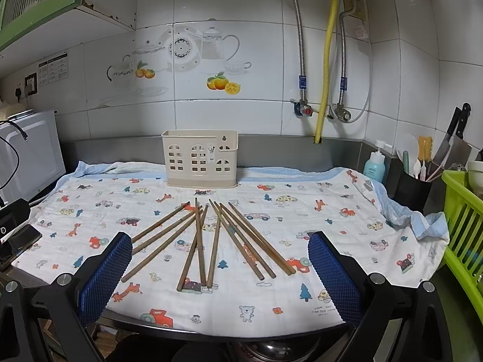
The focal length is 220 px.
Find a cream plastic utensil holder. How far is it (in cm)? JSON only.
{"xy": [200, 159], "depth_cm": 55.3}
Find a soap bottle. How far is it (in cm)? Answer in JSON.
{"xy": [374, 166], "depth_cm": 50.4}
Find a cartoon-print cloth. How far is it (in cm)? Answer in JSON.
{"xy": [324, 215], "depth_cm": 44.5}
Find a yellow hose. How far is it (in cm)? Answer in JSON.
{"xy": [326, 57], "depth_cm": 50.3}
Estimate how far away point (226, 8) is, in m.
0.514
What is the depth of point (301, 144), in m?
0.654
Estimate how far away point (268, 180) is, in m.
0.619
